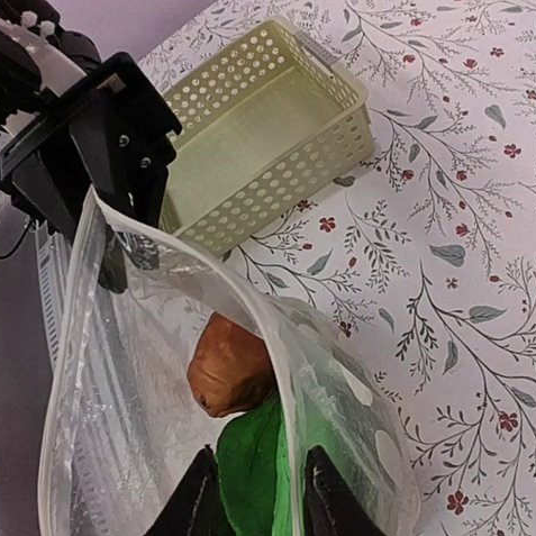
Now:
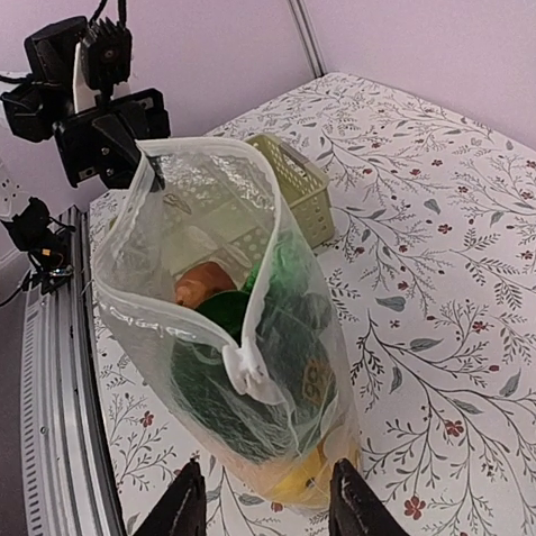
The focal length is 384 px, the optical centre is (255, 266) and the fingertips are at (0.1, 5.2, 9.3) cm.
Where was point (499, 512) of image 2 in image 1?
out of view
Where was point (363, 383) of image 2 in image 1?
[414, 359]
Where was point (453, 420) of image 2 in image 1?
[508, 412]
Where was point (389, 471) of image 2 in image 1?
[436, 463]
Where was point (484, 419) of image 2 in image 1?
out of view
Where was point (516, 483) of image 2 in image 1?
out of view
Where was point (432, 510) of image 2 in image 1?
[474, 507]
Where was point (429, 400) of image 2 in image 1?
[486, 386]
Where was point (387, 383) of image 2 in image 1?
[440, 361]
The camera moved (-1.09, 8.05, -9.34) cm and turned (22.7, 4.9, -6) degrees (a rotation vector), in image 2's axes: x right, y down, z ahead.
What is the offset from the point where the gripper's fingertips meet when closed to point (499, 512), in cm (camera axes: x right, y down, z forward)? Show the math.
In image 1: out of view, so can't triangulate
Depth by eye ≈ 21.0 cm
Right of the camera ≈ 18.7 cm
Down from the camera ≈ 18.9 cm
From the fingertips = (right, down, depth) - fingertips = (18.7, 18.9, 21.0) - (0.1, 5.2, 9.3) = (18.6, 13.7, 11.7) cm
If I closed now, would that point be between the fingertips? no
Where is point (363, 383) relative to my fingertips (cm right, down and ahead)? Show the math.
In image 1: (414, 359)
Lens distortion: large, but it mostly cancels out here
With the camera's turn undone = (414, 359) rotated by (-22.7, -4.9, 6) degrees = (384, 560)
Parallax in y = 560 - 383 = 177 px
Pixels from centre = 560 - 266 = 294 px
Depth = (focal length × move down - pixels from centre × move ahead) / parallax = (384 × 8.05 - 294 × (-9.34)) / 177 = (3091.2 - (-2745.96)) / 177 = 5837.16 / 177 = 33.0 cm
Right of the camera ≈ 9.8 cm
Down from the camera ≈ 10.7 cm
From the fingertips = (right, down, depth) - fingertips = (9.8, 10.7, 33.0) - (0.1, 5.2, 9.3) = (9.7, 5.5, 23.7) cm
If I closed now, would that point be between the fingertips? no
